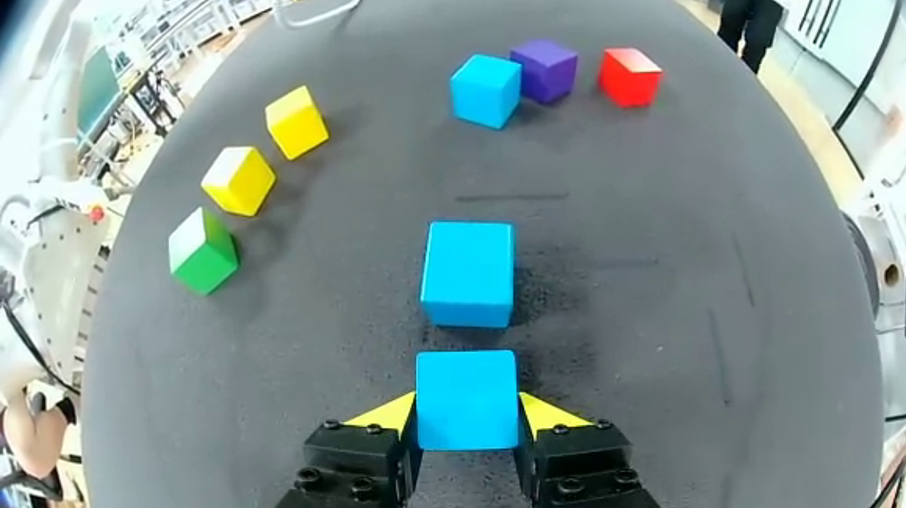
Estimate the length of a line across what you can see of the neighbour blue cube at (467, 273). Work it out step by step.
True size ≈ 3.0 cm
Opposite edges: (422, 272), (514, 276)
Apparent size = √((514 - 422)² + (276 - 272)²) = 92 px
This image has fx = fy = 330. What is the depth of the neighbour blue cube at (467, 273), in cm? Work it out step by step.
Distance = focal length × true size / apparent size = 330 × 3.0 / 92 = 10.8 cm
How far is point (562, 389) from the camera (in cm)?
11.9
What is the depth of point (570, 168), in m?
0.16
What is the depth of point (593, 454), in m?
0.06
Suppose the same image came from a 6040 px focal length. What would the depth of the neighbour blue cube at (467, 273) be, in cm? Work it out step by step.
Distance = focal length × true size / apparent size = 6040 × 3.0 / 92 = 197.0 cm
